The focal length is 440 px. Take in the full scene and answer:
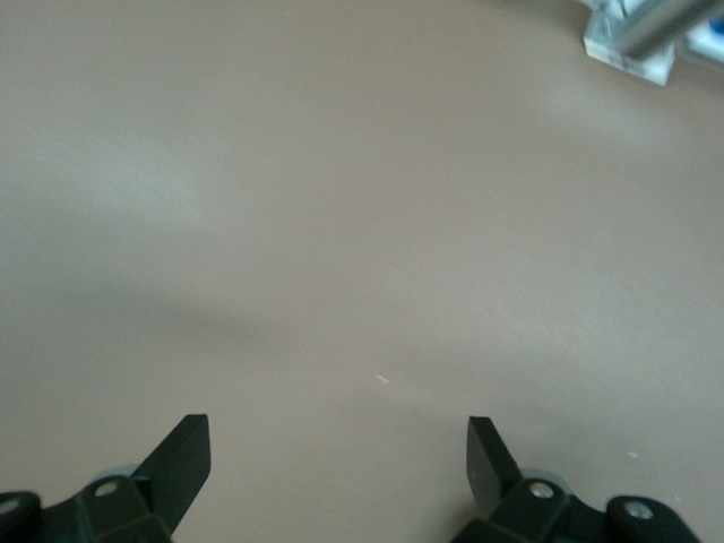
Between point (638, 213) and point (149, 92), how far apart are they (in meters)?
0.437

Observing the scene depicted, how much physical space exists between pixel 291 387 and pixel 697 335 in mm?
368

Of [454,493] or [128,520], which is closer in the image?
[128,520]

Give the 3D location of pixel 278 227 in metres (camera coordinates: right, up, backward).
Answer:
(-0.073, 0.041, -0.369)

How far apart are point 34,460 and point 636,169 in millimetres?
571

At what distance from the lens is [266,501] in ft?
1.207

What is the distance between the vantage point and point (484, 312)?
0.382 m

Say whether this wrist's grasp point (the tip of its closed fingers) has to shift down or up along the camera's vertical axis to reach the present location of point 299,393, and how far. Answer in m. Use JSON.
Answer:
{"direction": "down", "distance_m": 0.036}

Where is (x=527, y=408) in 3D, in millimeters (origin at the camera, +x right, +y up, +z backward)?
(142, -116, -384)

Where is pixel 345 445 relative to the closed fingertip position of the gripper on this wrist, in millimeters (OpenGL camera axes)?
(-7, -81, -208)

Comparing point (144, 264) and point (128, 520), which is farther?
point (144, 264)

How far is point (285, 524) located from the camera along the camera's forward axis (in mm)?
369

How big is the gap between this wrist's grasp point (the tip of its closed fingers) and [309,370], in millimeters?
210

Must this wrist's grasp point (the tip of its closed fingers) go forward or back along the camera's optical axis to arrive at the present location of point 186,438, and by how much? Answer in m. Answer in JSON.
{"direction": "back", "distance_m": 0.031}

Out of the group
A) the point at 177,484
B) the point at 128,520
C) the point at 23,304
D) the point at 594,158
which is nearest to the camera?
the point at 128,520

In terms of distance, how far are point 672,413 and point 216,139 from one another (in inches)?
18.44

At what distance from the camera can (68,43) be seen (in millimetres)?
357

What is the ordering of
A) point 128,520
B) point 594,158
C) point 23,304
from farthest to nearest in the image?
point 594,158, point 23,304, point 128,520

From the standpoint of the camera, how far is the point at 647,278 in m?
0.392

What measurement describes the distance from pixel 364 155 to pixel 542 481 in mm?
311

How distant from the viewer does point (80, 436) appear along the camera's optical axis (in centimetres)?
35.7

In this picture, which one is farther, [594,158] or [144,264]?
[594,158]

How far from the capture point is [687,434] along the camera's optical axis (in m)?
0.393

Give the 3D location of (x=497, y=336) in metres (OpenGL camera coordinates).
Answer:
(0.115, -0.053, -0.382)

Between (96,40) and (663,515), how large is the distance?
1.515 ft

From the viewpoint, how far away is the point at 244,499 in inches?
14.43

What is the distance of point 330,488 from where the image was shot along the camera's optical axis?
1.219 ft
